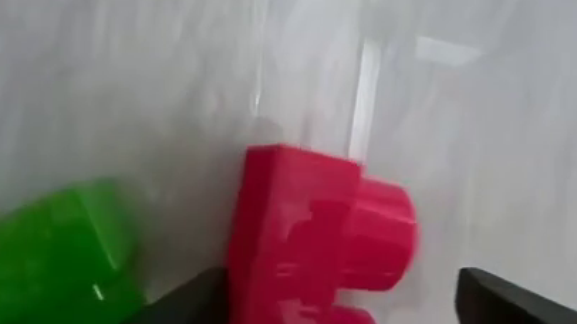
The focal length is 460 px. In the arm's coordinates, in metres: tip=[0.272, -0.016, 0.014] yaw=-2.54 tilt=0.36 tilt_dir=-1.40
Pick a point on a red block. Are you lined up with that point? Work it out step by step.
Red block: pixel (314, 316)
Going straight down, the gripper lands at: (343, 297)
Offset right in the image ~ -0.010 m
Offset up in the image ~ 0.000 m
Image right, in the arm's axes = (cos(yaw), sin(yaw)) = (cos(-2.54), sin(-2.54)) = (-0.824, -0.566)
Image up, in the arm's axes = (-sin(yaw), cos(yaw)) = (0.566, -0.824)
Move = offset right * image right + offset up * image up = -0.010 * (-0.824, -0.566) + 0.000 * (0.566, -0.824) = (0.008, 0.006) m
Target = tip + move = (0.272, -0.016) + (0.008, 0.006) = (0.280, -0.010) m
Length of the move = sqrt(0.008**2 + 0.006**2) = 0.010 m
Lined up (within 0.02 m)? 0.010 < 0.02, so yes
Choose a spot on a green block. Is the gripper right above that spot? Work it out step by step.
Green block: pixel (2, 296)
Going straight down, the gripper lands at: (343, 297)
Offset right in the image ~ -0.070 m
Offset up in the image ~ 0.004 m
Image right, in the arm's axes = (cos(yaw), sin(yaw)) = (cos(-2.54), sin(-2.54)) = (-0.824, -0.566)
Image up, in the arm's axes = (-sin(yaw), cos(yaw)) = (0.566, -0.824)
Move = offset right * image right + offset up * image up = -0.070 * (-0.824, -0.566) + 0.004 * (0.566, -0.824) = (0.060, 0.036) m
Target = tip + move = (0.272, -0.016) + (0.060, 0.036) = (0.332, 0.020) m
Length of the move = sqrt(0.060**2 + 0.036**2) = 0.070 m
Lined up (within 0.02 m)? 0.070 >= 0.02, so no
